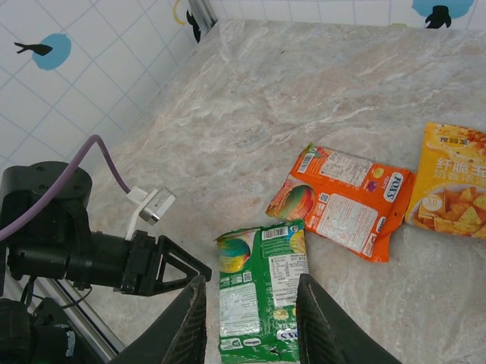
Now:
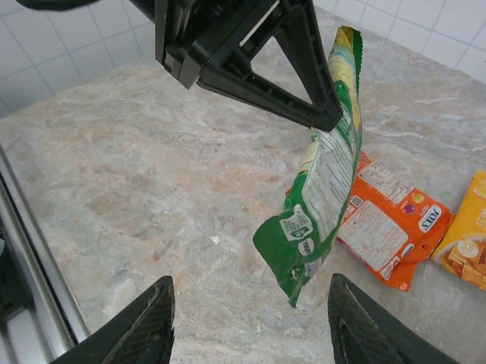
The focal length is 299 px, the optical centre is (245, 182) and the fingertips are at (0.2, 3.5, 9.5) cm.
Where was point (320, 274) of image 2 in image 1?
[315, 271]
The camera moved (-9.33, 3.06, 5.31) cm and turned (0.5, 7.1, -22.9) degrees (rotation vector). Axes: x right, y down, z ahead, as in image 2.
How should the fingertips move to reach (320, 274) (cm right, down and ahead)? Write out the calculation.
In image 1: (315, 271)
Lens distortion: small
Without the rotation = (315, 271) rotated by (-0.5, -7.1, 22.9) degrees = (238, 285)
Parallax in x = 238 - 320 = -82 px
Pixels from centre = 238 - 245 = -7 px
Depth = (focal length * move right - pixels from centre * move ahead) / parallax = (299 * (-9.33) - (-7) * 5.31) / (-82) = (-2789.67 - (-37.17)) / (-82) = -2752.5 / (-82) = 33.6 cm
Right of the camera: about 8.5 cm
Down from the camera: about 10.5 cm
From the fingertips = (right, down, depth) - fingertips = (8.5, 10.5, 33.6) - (0.2, 3.5, 9.5) = (8.3, 7.0, 24.1) cm
Between the fingers? no
